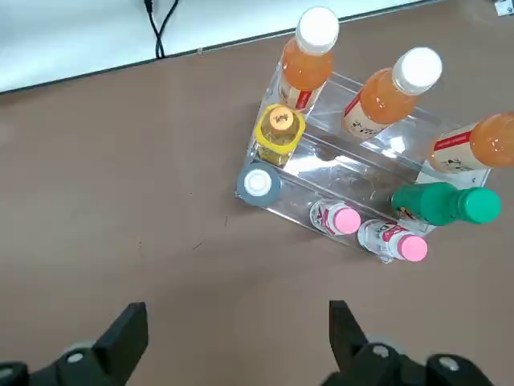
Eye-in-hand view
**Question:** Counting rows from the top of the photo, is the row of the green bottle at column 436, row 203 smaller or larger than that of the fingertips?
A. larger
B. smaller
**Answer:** B. smaller

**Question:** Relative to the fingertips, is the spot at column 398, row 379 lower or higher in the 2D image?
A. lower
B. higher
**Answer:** A. lower

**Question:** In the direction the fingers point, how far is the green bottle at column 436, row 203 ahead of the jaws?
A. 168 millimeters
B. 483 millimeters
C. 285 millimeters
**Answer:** C. 285 millimeters

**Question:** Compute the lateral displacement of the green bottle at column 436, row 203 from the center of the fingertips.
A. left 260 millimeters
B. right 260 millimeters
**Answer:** B. right 260 millimeters

